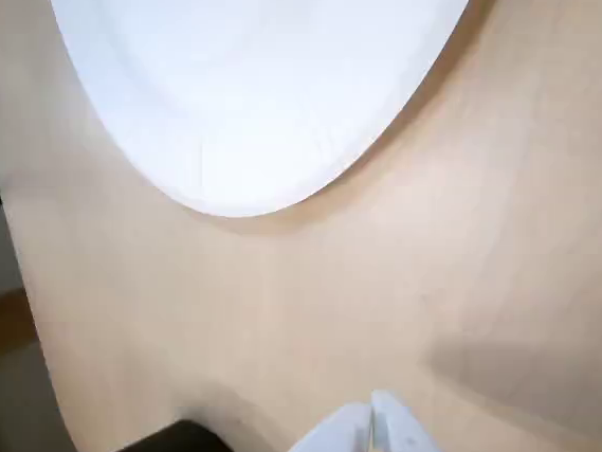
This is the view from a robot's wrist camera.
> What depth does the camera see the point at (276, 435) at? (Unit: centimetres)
It's roughly 14.4 cm from the lens.
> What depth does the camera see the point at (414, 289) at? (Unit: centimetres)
It's roughly 9.4 cm from the lens.
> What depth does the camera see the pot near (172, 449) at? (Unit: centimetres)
It's roughly 16.0 cm from the lens.
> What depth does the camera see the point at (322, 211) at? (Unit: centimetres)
It's roughly 10.5 cm from the lens.
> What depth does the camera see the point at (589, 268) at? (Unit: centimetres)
It's roughly 7.3 cm from the lens.
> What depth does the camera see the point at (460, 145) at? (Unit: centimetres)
It's roughly 8.0 cm from the lens.
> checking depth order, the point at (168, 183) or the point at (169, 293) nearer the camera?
The point at (168, 183), I think.
